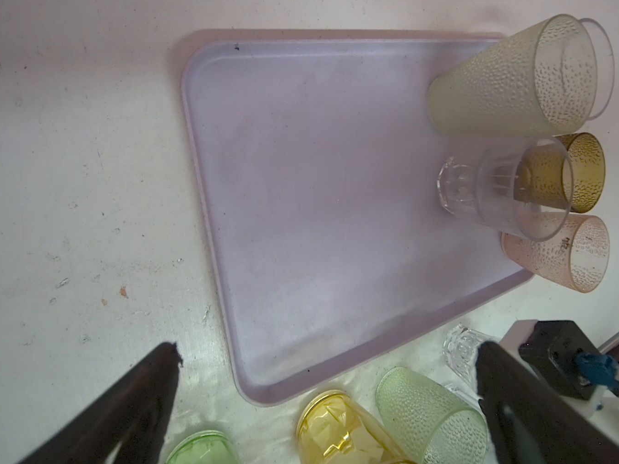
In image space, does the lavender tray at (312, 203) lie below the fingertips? no
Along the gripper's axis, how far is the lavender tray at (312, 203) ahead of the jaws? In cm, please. 17.0
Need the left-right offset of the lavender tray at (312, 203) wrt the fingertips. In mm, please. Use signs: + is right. -11
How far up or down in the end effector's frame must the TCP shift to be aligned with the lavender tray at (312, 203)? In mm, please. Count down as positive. 43
